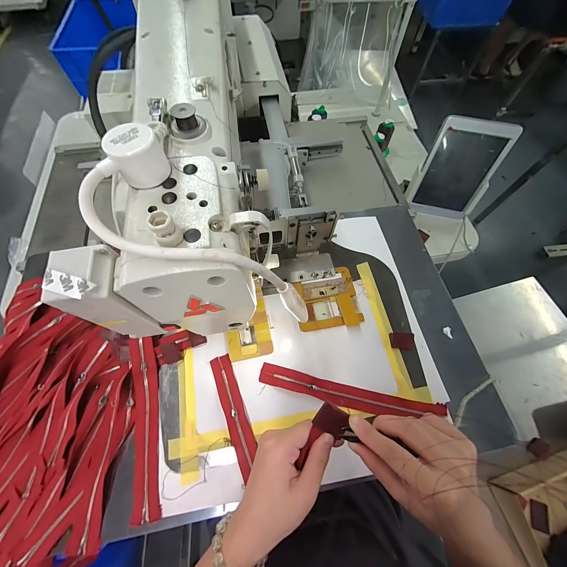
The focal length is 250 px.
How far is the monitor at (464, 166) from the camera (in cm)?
56.3
